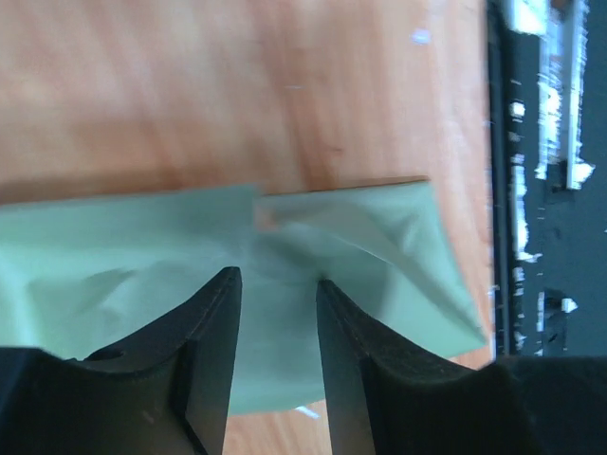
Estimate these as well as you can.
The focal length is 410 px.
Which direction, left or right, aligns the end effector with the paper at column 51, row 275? Looks like left.
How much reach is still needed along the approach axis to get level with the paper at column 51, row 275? Around 1.0 inches to go.
